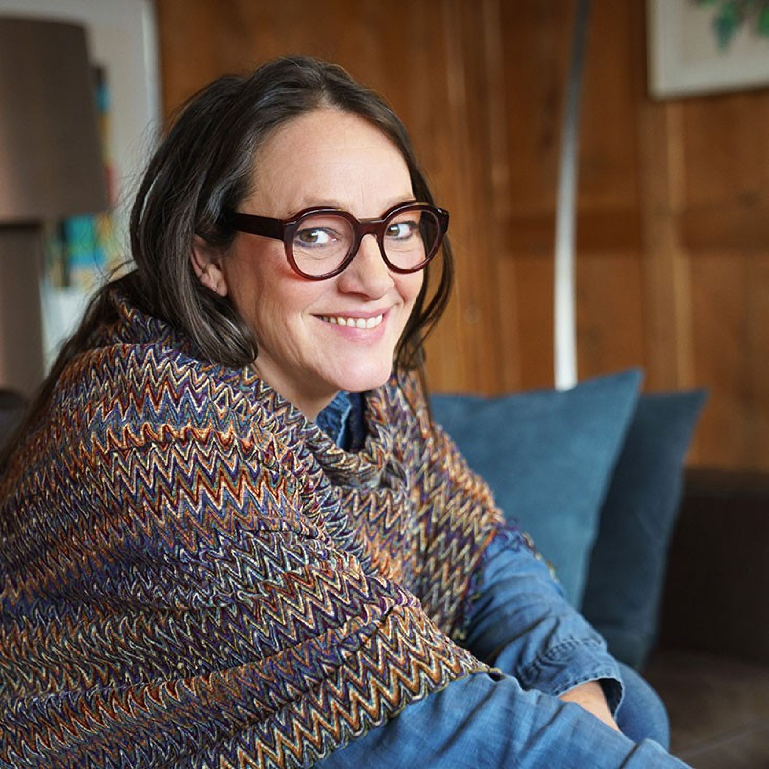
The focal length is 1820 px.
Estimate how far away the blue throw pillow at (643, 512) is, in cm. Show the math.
Opposite edges: (672, 392), (617, 659)
True size ~ 24.1 cm
Size in pixels = sqrt((672 - 617)**2 + (659 - 392)**2) = 273 px
Depth = focal length * true size / size in pixels = 1820 * 24.1 / 273 = 160.7 cm
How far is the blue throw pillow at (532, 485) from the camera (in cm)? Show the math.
Opposite edges: (578, 384), (578, 610)
True size ~ 19.8 cm
Size in pixels = 610 - 384 = 226 px
Depth = focal length * true size / size in pixels = 1820 * 19.8 / 226 = 159.5 cm
